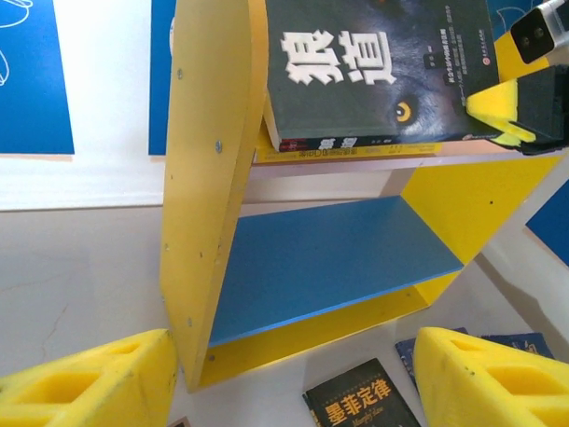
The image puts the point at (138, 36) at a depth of 55.1 centimetres.
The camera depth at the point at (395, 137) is 28.4 centimetres.
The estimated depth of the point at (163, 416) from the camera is 8.8 centimetres.
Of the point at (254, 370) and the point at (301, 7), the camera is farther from the point at (254, 370).
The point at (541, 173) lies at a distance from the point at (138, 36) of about 63.8 centimetres.
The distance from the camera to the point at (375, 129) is 27.7 centimetres.
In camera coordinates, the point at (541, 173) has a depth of 53.4 centimetres.
